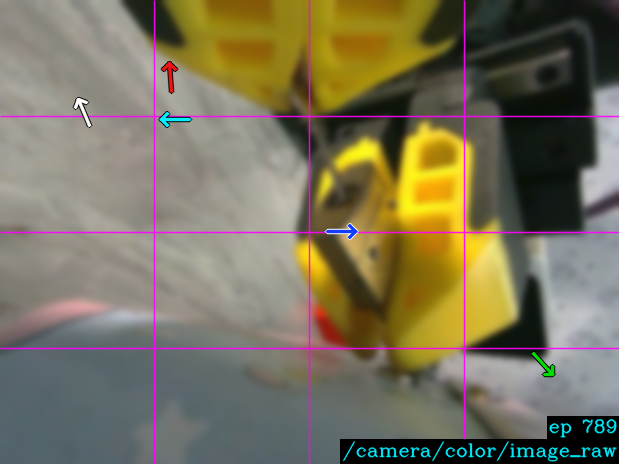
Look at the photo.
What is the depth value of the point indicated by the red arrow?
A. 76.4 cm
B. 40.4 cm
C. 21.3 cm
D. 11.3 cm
C
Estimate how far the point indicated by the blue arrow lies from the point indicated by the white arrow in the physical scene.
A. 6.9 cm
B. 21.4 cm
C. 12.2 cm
C
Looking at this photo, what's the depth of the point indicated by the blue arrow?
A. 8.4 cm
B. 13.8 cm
A
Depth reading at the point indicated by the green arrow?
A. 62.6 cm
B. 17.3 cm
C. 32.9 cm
A
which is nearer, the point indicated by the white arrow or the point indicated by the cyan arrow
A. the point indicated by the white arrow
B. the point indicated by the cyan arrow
A
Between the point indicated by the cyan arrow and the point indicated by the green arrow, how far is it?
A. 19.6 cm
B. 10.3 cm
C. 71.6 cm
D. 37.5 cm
C
